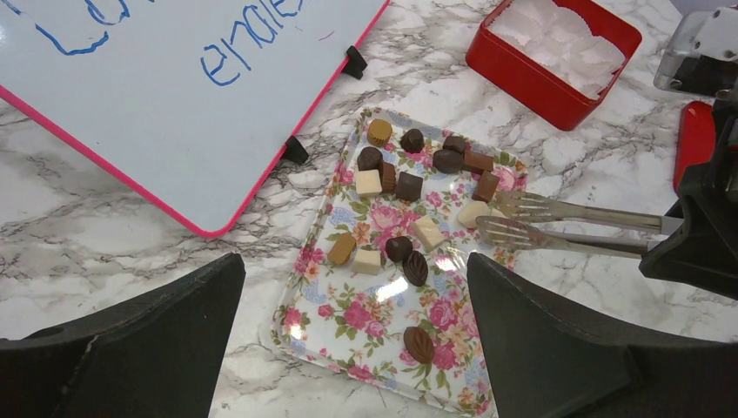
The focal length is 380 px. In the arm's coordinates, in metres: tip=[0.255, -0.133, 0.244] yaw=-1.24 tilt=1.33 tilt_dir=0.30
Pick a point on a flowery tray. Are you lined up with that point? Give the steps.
Flowery tray: at (345, 315)
Going straight down, the gripper lands at: (327, 341)
Error right in the image ≈ 0.016 m
Error up in the image ≈ 0.024 m
Image right, in the arm's axes = (cos(yaw), sin(yaw)) = (cos(-1.24), sin(-1.24)) = (0.325, -0.946)
Image up, in the arm's axes = (-sin(yaw), cos(yaw)) = (0.946, 0.325)
Move = error right · image right + error up · image up = 0.016 · (0.325, -0.946) + 0.024 · (0.946, 0.325) = (0.028, -0.007) m
Target = tip + move = (0.255, -0.133) + (0.028, -0.007) = (0.283, -0.140) m
Distance to move = √(0.028² + (-0.007)²) = 0.029 m
Lined up (within 0.02 m)? 0.029 ≥ 0.02, so no
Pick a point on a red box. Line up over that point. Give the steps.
Red box: at (495, 60)
Going straight down, the gripper lands at: (327, 341)
Error right in the image ≈ 0.201 m
Error up in the image ≈ 0.353 m
Image right, in the arm's axes = (cos(yaw), sin(yaw)) = (cos(-1.24), sin(-1.24)) = (0.325, -0.946)
Image up, in the arm's axes = (-sin(yaw), cos(yaw)) = (0.946, 0.325)
Move = error right · image right + error up · image up = 0.201 · (0.325, -0.946) + 0.353 · (0.946, 0.325) = (0.399, -0.075) m
Target = tip + move = (0.255, -0.133) + (0.399, -0.075) = (0.654, -0.208) m
Distance to move = √(0.399² + (-0.075)²) = 0.406 m
Lined up already (within 0.02 m)? 0.406 ≥ 0.02, so no
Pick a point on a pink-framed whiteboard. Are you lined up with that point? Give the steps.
Pink-framed whiteboard: at (172, 86)
Going straight down, the gripper lands at: (327, 341)
Error right in the image ≈ -0.143 m
Error up in the image ≈ 0.183 m
Image right, in the arm's axes = (cos(yaw), sin(yaw)) = (cos(-1.24), sin(-1.24)) = (0.325, -0.946)
Image up, in the arm's axes = (-sin(yaw), cos(yaw)) = (0.946, 0.325)
Move = error right · image right + error up · image up = -0.143 · (0.325, -0.946) + 0.183 · (0.946, 0.325) = (0.127, 0.195) m
Target = tip + move = (0.255, -0.133) + (0.127, 0.195) = (0.382, 0.062) m
Distance to move = √(0.127² + 0.195²) = 0.233 m
Lined up (within 0.02 m)? 0.233 ≥ 0.02, so no
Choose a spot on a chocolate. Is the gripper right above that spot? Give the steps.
Chocolate: at (446, 160)
Going straight down, the gripper lands at: (327, 341)
Error right in the image ≈ 0.124 m
Error up in the image ≈ 0.196 m
Image right, in the arm's axes = (cos(yaw), sin(yaw)) = (cos(-1.24), sin(-1.24)) = (0.325, -0.946)
Image up, in the arm's axes = (-sin(yaw), cos(yaw)) = (0.946, 0.325)
Move = error right · image right + error up · image up = 0.124 · (0.325, -0.946) + 0.196 · (0.946, 0.325) = (0.226, -0.054) m
Target = tip + move = (0.255, -0.133) + (0.226, -0.054) = (0.481, -0.187) m
Distance to move = √(0.226² + (-0.054)²) = 0.232 m
Lined up (within 0.02 m)? 0.232 ≥ 0.02, so no
